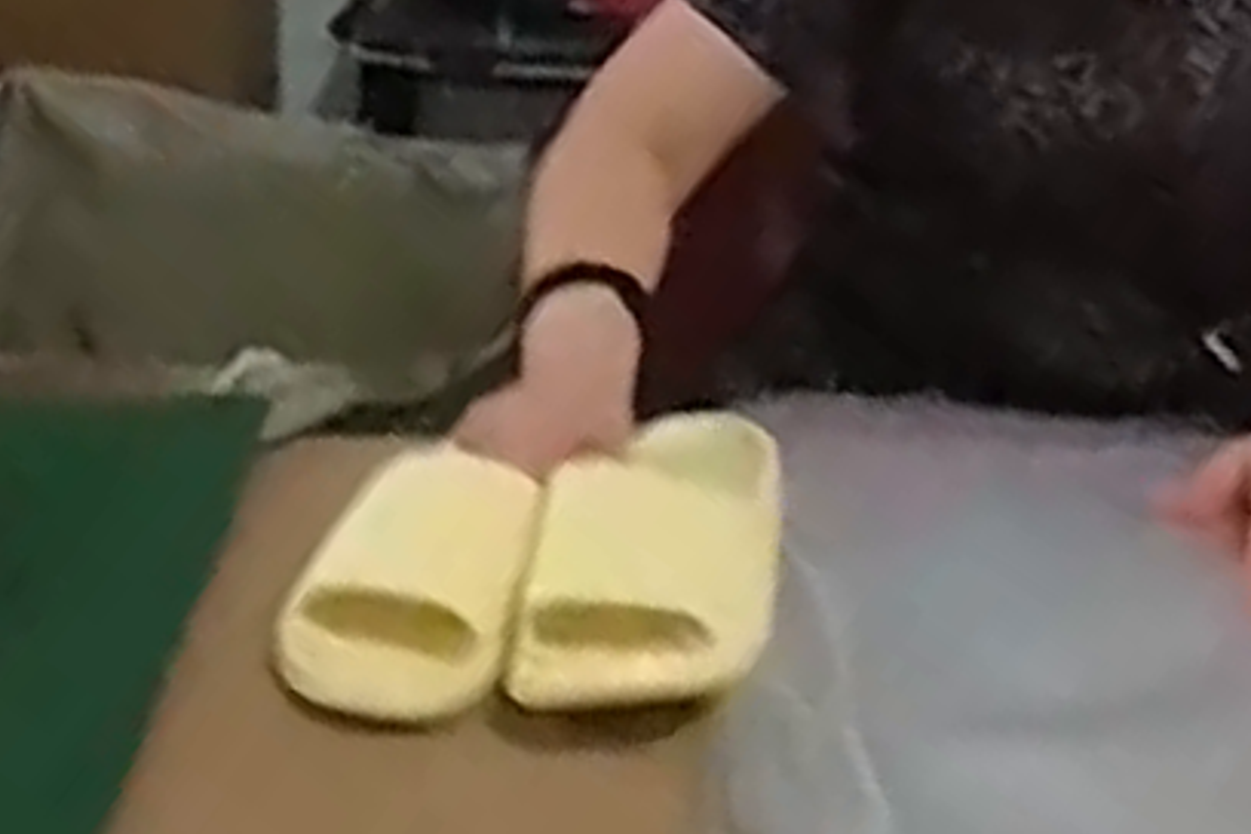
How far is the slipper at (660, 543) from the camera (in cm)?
94.8
